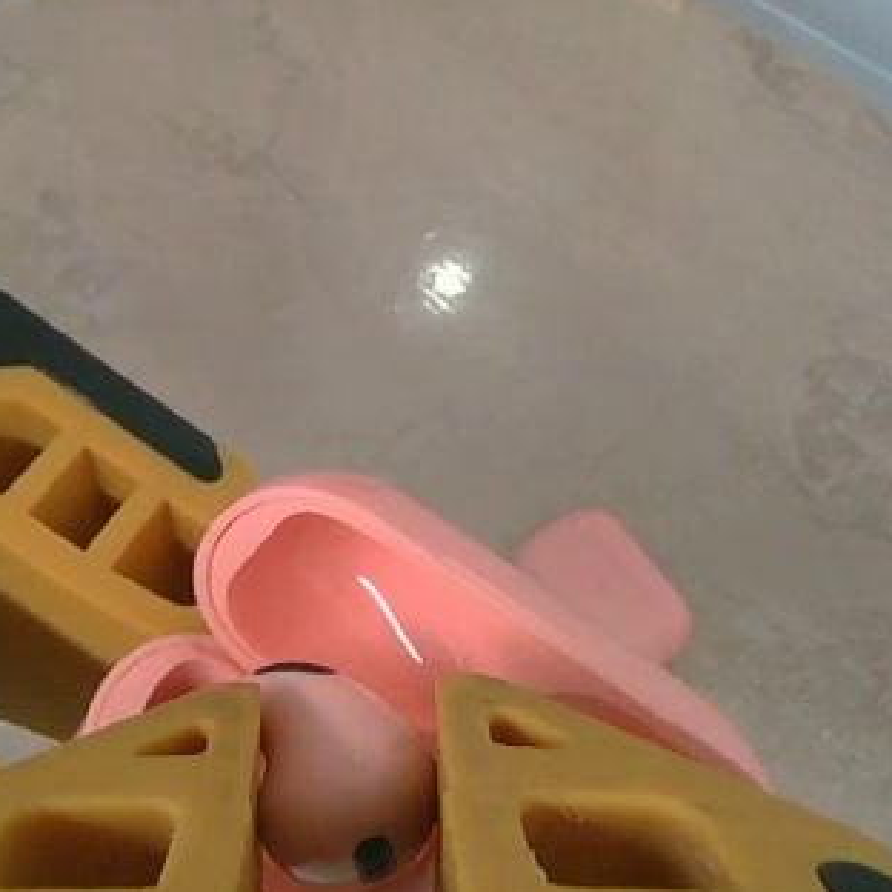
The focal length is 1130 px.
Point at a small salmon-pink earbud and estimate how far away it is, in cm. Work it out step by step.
Pixel: (347, 773)
Edges: (342, 676), (350, 887)
Size in pixels = √((350 - 342)² + (887 - 676)²) = 211 px
Actual size ≈ 1.6 cm
Distance from the camera = focal length × actual size / size in pixels = 1130 × 1.6 / 211 = 8.6 cm
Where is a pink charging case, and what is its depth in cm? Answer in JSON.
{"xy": [335, 573], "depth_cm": 10.6}
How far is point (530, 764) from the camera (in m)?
0.075
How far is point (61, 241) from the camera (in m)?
0.514
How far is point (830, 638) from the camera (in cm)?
38.4
